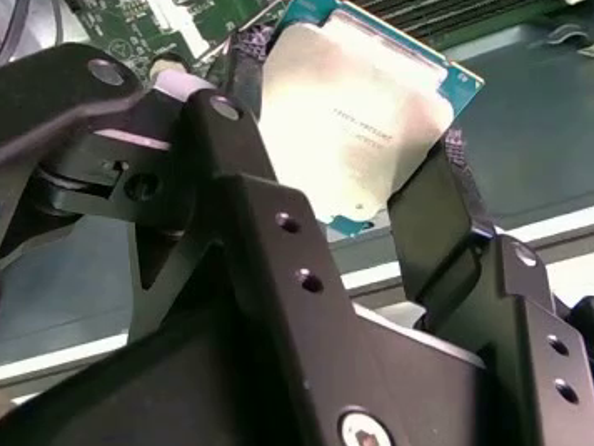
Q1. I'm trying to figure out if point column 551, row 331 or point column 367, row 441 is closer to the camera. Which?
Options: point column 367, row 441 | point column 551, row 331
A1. point column 367, row 441

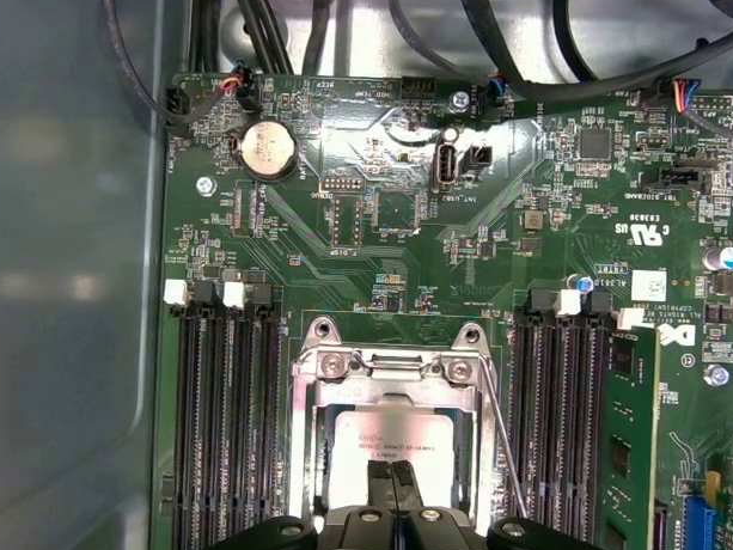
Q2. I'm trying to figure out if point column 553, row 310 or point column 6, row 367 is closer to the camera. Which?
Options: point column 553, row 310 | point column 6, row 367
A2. point column 6, row 367

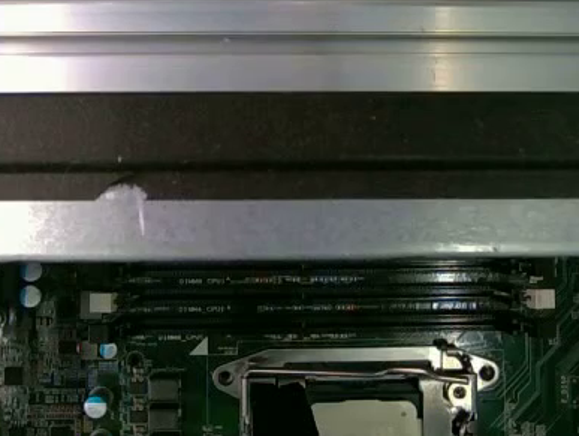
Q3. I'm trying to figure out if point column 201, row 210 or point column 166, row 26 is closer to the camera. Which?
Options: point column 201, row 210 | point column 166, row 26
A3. point column 201, row 210

